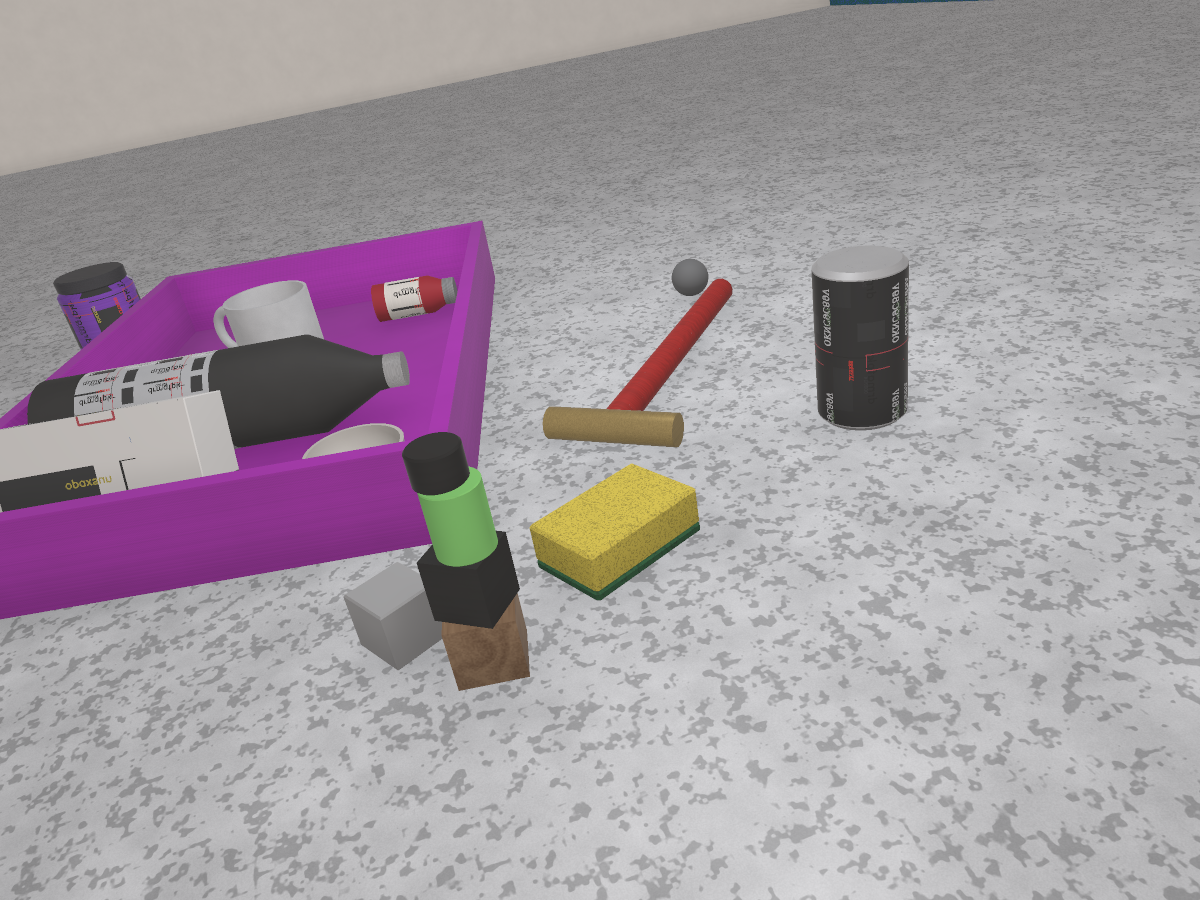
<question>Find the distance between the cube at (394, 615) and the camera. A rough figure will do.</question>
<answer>That's 49 cm.</answer>
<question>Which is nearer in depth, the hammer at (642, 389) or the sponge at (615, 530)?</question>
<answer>The sponge, I think.</answer>
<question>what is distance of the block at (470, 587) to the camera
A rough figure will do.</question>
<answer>Approximately 45 cm.</answer>
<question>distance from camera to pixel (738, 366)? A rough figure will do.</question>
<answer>Roughly 79 cm.</answer>
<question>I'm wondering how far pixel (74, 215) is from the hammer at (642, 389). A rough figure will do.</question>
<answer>~198 cm</answer>
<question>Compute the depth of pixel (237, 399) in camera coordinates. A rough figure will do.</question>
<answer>75 cm, roughly.</answer>
